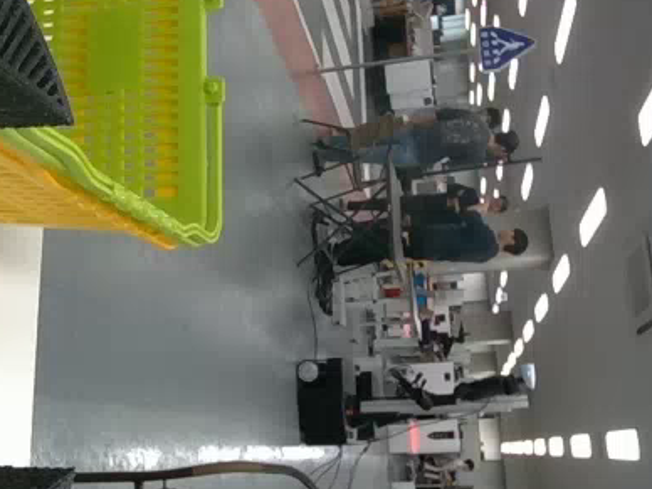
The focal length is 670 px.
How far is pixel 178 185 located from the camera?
20.69 inches

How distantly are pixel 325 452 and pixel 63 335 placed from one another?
360.6 centimetres

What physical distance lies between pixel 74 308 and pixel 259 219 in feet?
7.273

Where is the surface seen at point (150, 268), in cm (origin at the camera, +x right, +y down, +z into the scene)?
(-66.9, 9.1, 250.6)

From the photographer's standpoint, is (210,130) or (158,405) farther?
(158,405)

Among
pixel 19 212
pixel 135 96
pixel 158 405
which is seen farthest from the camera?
pixel 158 405

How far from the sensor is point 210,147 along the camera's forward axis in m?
0.534

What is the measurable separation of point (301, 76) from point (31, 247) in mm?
5217

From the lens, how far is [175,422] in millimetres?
2554

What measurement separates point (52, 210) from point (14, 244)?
199mm

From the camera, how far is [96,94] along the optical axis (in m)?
0.551

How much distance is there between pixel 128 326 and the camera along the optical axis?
227.3 centimetres

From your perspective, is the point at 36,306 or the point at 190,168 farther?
the point at 36,306

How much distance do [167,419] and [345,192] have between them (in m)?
3.777

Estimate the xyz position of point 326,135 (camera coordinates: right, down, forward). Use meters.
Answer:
(0.003, -0.942, 5.842)

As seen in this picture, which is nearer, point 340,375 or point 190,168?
point 190,168

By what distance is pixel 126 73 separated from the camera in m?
0.554

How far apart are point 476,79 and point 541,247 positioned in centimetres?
213.0

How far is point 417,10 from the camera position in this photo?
7.838 m

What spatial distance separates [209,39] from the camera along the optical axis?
357.3 centimetres

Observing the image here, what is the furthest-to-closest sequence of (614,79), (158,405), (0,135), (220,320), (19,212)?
(614,79)
(220,320)
(158,405)
(19,212)
(0,135)

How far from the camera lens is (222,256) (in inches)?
132.15

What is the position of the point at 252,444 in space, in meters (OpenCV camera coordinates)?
(-0.390, 1.069, 3.456)
